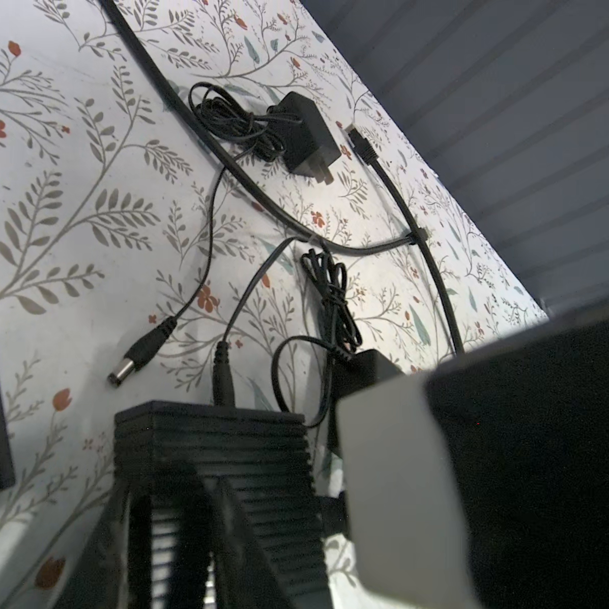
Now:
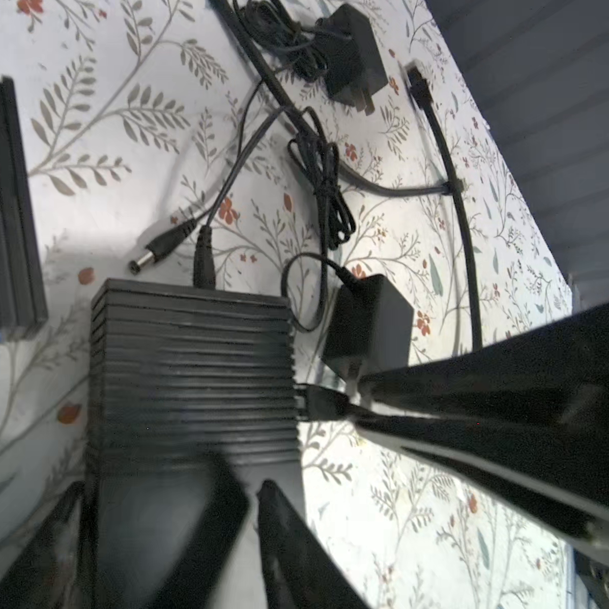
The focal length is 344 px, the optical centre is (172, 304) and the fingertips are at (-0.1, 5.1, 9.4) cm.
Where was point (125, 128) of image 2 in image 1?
[95, 234]
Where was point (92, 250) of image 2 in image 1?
[67, 369]
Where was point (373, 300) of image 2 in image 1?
[371, 378]
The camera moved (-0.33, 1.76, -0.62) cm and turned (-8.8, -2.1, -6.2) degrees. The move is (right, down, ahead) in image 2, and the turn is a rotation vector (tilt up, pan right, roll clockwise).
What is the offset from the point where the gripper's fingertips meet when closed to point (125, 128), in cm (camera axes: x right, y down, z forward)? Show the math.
In image 1: (95, 234)
Lens distortion: small, but non-square pixels can throw off triangulation
Depth ~ 14.6 cm
Right of the camera ~ -2.0 cm
Down from the camera ~ -7.0 cm
From the fingertips = (right, down, depth) - fingertips = (-2.0, -7.0, 14.6) - (-0.1, 5.1, 9.4) = (-1.9, -12.1, 5.2) cm
Would the fingertips close on that exact spot? no
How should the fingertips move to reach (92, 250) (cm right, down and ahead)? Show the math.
In image 1: (67, 369)
Lens distortion: small, but non-square pixels can throw off triangulation
Depth ~ 12.8 cm
Right of the camera = (x - centre x) * depth / focal length = (92 - 172) * 12.8 / 344 = -3.0 cm
Down from the camera = (y - centre y) * depth / focal length = (250 - 304) * 12.8 / 344 = -2.0 cm
From the fingertips = (right, down, depth) - fingertips = (-3.0, -2.0, 12.8) - (-0.1, 5.1, 9.4) = (-2.9, -7.1, 3.4) cm
Would the fingertips close on that exact spot? no
